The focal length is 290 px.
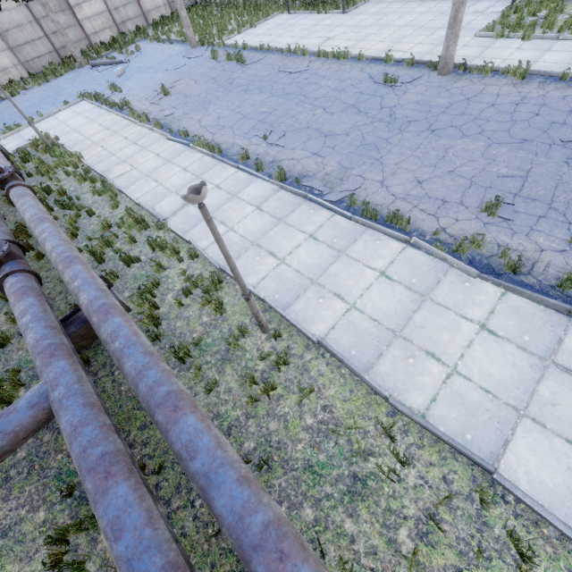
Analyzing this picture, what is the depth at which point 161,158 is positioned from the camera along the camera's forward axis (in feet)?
35.8

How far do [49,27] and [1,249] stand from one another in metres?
29.0

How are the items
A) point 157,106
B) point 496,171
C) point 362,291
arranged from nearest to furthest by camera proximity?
point 362,291 < point 496,171 < point 157,106

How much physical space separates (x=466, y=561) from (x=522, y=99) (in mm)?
11777

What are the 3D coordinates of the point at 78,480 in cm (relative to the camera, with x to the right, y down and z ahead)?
(-343, 321, 472)

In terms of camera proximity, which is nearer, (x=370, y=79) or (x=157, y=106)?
(x=370, y=79)

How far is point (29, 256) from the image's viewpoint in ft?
28.5

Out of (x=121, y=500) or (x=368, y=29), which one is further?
(x=368, y=29)

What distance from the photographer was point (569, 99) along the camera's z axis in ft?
27.6

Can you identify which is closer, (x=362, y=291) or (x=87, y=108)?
(x=362, y=291)

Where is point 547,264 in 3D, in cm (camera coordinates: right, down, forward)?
(500, -40, 546)

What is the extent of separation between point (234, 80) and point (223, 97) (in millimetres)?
1919

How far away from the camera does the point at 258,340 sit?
5.64 m

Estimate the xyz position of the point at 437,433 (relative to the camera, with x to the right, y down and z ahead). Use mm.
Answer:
(2166, 2102, 4090)

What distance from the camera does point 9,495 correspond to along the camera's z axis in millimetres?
4773

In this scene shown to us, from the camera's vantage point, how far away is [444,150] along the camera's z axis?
808cm

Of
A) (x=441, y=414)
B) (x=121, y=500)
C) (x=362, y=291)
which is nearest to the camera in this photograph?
(x=121, y=500)

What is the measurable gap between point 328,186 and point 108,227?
6.72 metres

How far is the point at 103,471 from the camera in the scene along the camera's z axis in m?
3.52

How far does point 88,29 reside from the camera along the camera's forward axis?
24.7m

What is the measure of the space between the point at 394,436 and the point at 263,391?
7.07 feet

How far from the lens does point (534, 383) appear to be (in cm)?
435

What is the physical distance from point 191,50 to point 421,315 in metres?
23.5
